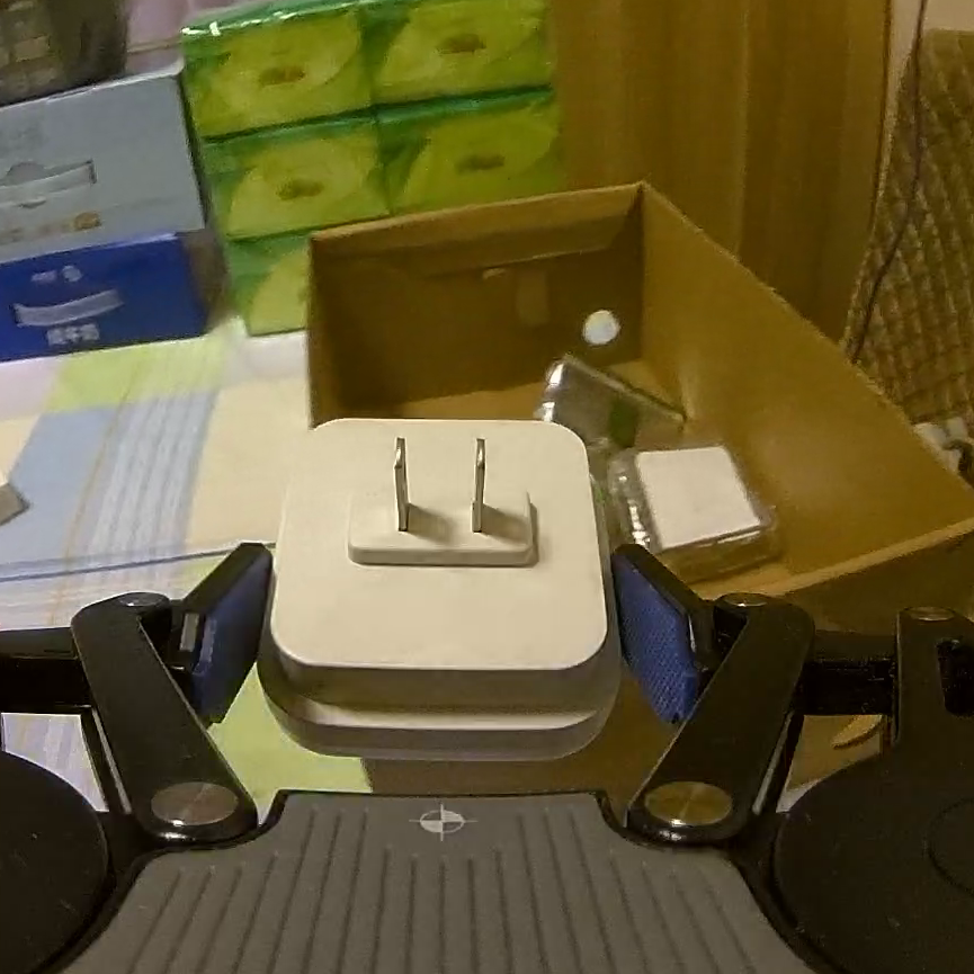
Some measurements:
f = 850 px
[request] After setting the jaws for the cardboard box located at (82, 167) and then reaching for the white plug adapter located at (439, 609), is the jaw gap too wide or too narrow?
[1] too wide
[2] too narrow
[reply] [1] too wide
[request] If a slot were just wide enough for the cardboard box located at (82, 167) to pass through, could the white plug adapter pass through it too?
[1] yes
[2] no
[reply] [1] yes
